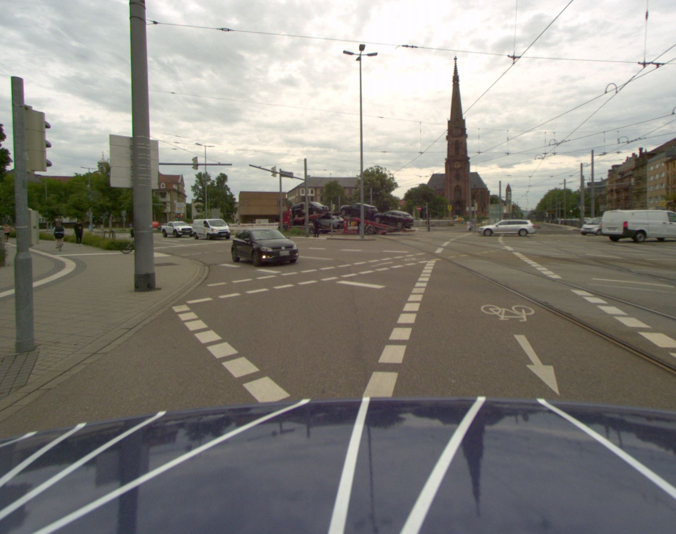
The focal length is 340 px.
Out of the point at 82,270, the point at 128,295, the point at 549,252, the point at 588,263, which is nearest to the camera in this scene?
the point at 128,295

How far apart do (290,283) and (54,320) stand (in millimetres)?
4950

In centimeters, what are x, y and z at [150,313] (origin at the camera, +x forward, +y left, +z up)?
(728, 368, -88)

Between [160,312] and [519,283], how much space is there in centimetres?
798

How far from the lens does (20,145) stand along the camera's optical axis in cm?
463

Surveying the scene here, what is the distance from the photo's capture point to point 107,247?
2337 centimetres

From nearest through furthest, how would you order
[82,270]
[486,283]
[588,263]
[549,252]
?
[486,283] < [588,263] < [82,270] < [549,252]

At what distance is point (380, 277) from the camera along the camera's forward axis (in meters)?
10.1

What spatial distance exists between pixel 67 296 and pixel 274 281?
4.83 metres

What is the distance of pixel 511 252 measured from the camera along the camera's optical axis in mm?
15289

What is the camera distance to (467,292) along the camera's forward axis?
7341 millimetres

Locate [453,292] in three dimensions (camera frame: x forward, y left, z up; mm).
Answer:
(7521, -2613, -547)

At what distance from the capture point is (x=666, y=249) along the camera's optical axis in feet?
49.8

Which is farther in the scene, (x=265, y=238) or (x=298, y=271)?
(x=265, y=238)

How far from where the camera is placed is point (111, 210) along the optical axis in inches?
1070

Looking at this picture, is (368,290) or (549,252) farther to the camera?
(549,252)

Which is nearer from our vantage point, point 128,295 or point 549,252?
point 128,295

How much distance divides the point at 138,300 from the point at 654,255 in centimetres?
1801

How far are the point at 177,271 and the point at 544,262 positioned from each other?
13.4 m

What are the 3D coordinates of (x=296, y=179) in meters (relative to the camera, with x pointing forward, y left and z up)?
(30.26, 3.59, 7.92)

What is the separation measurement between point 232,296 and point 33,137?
480 cm

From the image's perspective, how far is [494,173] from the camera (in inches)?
1200

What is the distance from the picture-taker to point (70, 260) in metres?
17.4
